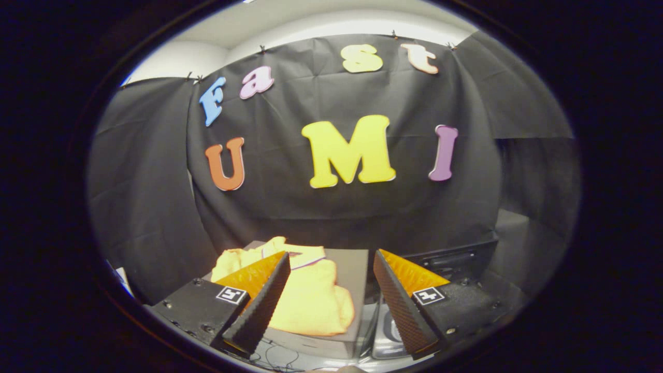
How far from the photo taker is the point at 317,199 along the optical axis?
0.771m

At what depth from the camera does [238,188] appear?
2.719 ft

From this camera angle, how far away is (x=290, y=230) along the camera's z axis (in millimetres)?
840

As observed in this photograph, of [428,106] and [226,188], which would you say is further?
[226,188]

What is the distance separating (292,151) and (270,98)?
14.05 inches

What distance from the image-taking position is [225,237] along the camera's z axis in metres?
0.942

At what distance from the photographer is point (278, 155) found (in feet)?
2.445

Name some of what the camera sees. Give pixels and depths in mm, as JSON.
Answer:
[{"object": "grey box", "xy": [352, 269], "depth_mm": 344}, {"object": "yellow garment", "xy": [311, 298], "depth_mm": 206}]

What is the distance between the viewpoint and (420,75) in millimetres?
536

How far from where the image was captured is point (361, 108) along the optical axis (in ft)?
2.078

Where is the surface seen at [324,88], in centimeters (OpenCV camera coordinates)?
(-5.4, -52.8, 62.9)

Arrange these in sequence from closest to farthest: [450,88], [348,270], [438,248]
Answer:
[348,270]
[450,88]
[438,248]

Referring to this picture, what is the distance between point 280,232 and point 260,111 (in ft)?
2.461

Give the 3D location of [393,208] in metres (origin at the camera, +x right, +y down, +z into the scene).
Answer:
(0.264, 0.103, 0.731)

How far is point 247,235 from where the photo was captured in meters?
0.900

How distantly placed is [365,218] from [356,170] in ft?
0.852

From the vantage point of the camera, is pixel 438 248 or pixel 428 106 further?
pixel 438 248

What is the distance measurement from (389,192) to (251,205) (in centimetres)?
72.2
